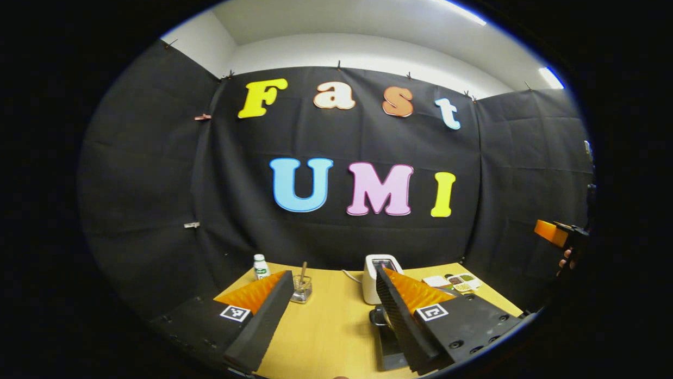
**How far is point (x=198, y=184) from where the picture was taken?**
87.9 cm.

**So how far away from us is point (x=332, y=259) in this picture?**
91.3 cm.

**Camera distance of point (x=293, y=103)?**
90.8 cm.

**Say the depth of point (x=435, y=110).**
89.3 cm.

**Say the depth of point (x=455, y=206).**
89.6 cm.

